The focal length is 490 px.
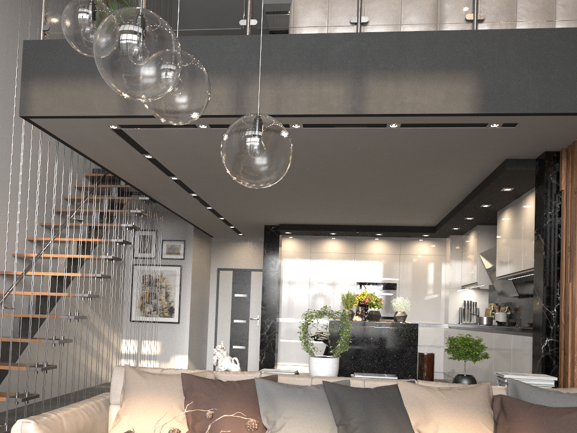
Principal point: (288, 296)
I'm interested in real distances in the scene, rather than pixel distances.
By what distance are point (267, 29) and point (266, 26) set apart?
5.16 meters

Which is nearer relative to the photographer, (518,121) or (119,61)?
(119,61)

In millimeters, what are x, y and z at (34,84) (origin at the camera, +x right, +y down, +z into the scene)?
(-1964, -1636, 3808)

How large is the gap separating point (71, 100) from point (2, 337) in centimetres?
227

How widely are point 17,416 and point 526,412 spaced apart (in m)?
5.01

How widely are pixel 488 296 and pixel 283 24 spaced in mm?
5462

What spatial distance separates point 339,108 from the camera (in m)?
3.56

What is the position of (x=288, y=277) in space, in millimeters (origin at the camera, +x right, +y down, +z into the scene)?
(5, -323, 8314)

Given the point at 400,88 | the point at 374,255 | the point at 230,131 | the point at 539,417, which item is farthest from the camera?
the point at 374,255

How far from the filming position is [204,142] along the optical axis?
4.26 meters

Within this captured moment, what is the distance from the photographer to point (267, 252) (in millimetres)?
8030

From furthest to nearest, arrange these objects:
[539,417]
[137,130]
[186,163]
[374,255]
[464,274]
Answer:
[374,255], [464,274], [186,163], [137,130], [539,417]

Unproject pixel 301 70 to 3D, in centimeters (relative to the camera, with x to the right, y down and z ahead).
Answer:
(9, -165, 360)

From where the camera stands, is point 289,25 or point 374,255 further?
point 374,255

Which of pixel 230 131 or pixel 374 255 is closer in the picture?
pixel 230 131

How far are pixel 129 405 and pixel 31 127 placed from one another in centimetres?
451

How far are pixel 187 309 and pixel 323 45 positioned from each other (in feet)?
18.2

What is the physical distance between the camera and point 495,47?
3462 millimetres

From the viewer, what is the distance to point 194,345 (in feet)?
28.3

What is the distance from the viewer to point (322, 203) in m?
6.36

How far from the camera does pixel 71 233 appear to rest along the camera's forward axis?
266 inches

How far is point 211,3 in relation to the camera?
3.77 metres

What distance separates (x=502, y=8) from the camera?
11.6 feet
